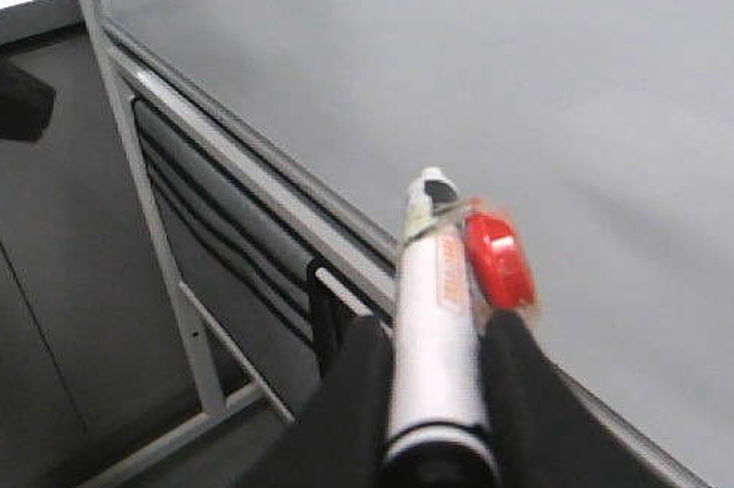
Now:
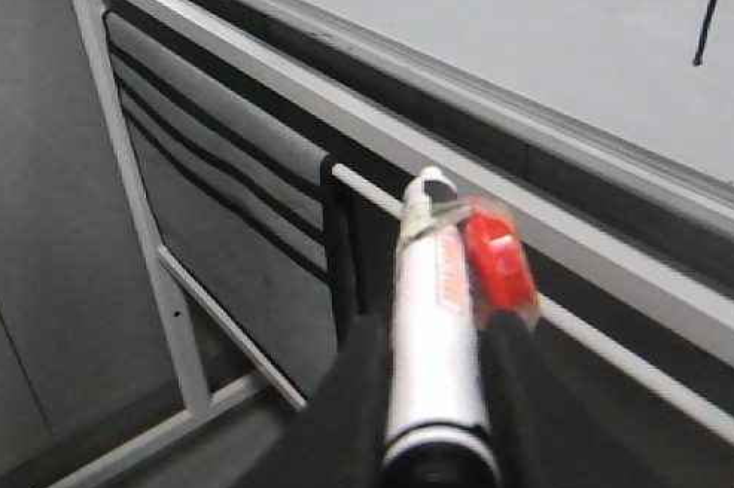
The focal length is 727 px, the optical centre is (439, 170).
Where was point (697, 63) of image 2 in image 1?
hidden
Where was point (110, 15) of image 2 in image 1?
[138, 103]
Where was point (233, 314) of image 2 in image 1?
[242, 350]
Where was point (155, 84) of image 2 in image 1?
[175, 168]
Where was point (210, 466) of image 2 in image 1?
[226, 459]
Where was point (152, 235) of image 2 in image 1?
[174, 273]
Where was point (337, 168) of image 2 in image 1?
[320, 271]
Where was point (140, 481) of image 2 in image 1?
[165, 472]
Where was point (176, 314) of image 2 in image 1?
[194, 335]
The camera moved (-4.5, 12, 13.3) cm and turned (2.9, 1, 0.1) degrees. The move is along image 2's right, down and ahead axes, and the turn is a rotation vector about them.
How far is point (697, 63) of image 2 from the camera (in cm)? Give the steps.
Same point in image 1: hidden, so can't triangulate
Depth by eye ≈ 25.2 cm
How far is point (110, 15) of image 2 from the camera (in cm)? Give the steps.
Same point in image 1: (138, 103)
Lens distortion: small
Without the rotation = (138, 103) rotated by (-2.9, -1, -0.1) degrees = (124, 140)
Parallax in y = 140 - 15 = 125 px
Pixels from centre = 140 - 170 = -30 px
Depth = (focal length × move down - pixels from centre × move ahead) / parallax = (727 × 12 - (-30) × 13.3) / 125 = (8724 - (-399)) / 125 = 9123 / 125 = 73.0 cm
